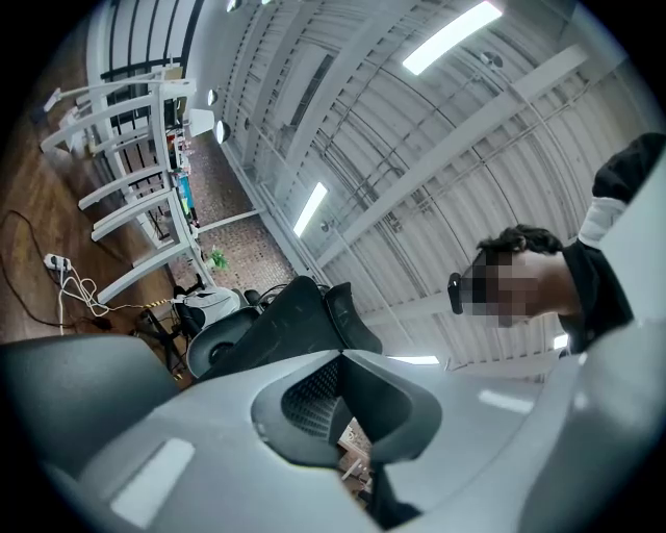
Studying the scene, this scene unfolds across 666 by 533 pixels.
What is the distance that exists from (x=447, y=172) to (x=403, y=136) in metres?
0.665

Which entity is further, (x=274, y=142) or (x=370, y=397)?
(x=274, y=142)

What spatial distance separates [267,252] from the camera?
123.25 inches

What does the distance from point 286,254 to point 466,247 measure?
3167 mm

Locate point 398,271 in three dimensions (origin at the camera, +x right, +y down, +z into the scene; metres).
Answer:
(0.971, 0.020, 2.364)

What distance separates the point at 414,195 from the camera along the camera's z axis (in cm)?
170.7

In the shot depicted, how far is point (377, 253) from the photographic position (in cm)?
247.0

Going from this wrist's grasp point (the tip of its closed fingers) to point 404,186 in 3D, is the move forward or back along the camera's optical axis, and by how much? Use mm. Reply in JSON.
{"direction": "forward", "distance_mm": 1368}

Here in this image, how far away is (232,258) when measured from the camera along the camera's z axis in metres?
2.720

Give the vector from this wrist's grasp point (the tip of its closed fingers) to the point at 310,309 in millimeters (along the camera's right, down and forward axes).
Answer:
(-80, 60, 327)

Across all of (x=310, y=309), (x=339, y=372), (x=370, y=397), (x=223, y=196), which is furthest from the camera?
(x=223, y=196)

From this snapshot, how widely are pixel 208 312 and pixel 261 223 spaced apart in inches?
111.73

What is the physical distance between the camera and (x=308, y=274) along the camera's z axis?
10.983 feet

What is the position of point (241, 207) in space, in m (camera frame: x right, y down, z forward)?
(-2.210, -1.466, 3.225)

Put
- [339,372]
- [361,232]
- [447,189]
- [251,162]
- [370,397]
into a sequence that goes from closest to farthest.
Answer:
[370,397], [339,372], [447,189], [361,232], [251,162]

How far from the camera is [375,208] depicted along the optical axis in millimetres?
1814

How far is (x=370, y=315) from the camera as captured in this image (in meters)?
3.032

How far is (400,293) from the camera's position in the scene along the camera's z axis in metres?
2.520

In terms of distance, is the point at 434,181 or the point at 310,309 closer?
the point at 310,309

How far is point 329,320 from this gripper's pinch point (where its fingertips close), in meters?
0.385

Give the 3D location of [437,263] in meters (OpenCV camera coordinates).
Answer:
(1.364, -0.081, 1.896)

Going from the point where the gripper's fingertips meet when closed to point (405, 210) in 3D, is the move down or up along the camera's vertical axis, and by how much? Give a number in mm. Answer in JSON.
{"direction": "up", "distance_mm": 827}

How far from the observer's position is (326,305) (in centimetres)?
48.0

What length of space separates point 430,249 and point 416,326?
1.445 m

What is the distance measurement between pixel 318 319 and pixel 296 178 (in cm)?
300.5

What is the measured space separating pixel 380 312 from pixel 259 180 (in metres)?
4.252
